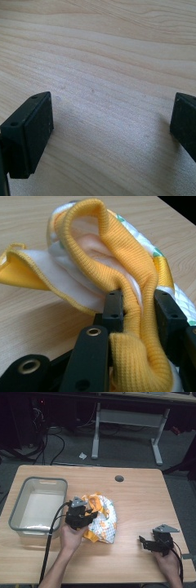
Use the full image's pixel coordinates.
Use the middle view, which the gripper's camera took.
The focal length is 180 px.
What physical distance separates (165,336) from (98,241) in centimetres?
7.6

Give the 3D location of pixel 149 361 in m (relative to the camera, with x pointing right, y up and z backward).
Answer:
(0.023, -0.030, -0.076)

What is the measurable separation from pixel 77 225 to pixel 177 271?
0.802ft

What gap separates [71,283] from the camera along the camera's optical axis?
129mm

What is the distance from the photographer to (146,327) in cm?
8.8

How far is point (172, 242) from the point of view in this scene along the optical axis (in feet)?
1.160

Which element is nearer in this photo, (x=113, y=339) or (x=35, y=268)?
(x=113, y=339)

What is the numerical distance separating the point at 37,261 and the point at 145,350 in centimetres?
8.7

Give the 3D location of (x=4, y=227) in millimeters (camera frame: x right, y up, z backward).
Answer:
(-143, 103, -292)

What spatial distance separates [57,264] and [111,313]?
0.060 m

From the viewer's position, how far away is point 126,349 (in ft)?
0.232

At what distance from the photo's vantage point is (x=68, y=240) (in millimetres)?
101

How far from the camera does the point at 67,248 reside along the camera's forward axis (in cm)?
10.4

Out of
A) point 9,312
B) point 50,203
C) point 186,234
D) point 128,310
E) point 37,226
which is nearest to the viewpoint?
point 128,310

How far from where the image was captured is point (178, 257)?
0.327m

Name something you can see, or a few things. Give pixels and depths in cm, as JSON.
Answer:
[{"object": "yellow ribbed hem", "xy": [126, 273], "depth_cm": 12.0}]

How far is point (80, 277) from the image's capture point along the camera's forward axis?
0.121 metres

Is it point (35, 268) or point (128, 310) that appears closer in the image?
point (128, 310)
